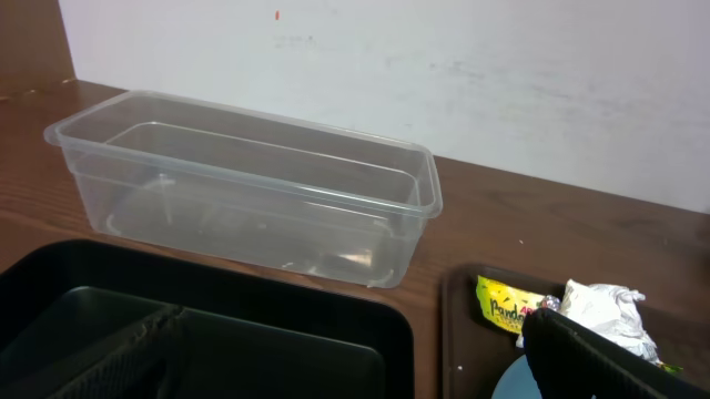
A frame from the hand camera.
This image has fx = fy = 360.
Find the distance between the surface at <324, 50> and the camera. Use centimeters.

54.7 cm.

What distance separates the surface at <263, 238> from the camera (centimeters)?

31.1 cm.

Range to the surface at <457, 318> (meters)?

0.313 m.

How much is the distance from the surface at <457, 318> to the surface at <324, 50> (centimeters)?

42.8 cm.

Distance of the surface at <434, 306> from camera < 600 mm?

Yes.

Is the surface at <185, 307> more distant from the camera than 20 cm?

Yes.

